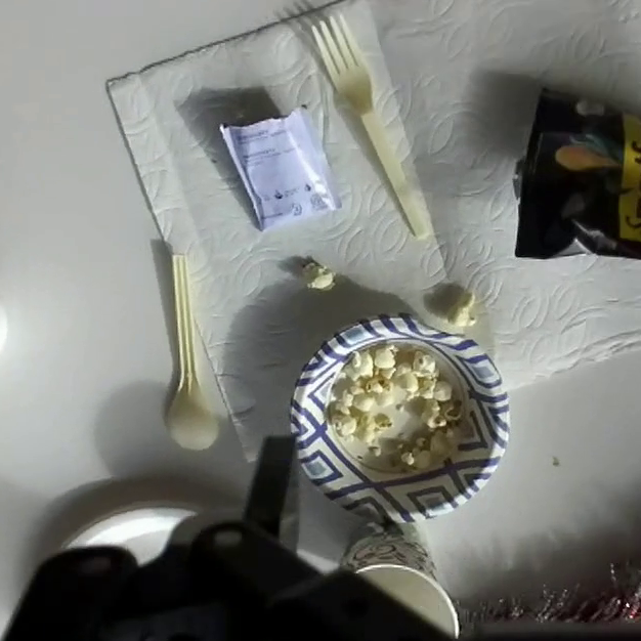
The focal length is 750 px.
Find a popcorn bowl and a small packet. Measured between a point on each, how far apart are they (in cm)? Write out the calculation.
Popcorn bowl: at (483, 390), depth ≈ 51.5 cm
Small packet: at (283, 170), depth ≈ 50.2 cm
Gap across the image ≈ 20.1 cm
Depth gap = 51.5 - 50.2 = 1.3 cm
Straight-line distance = √(gap across the image² + depth gap²) = √(20.1² + 1.3²) = 20.1 cm
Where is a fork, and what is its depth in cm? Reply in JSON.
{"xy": [371, 123], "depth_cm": 50.5}
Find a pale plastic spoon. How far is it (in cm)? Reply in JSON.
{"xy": [186, 353], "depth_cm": 54.7}
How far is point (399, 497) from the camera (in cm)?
53.9
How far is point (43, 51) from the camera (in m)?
0.51
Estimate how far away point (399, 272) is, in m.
0.53
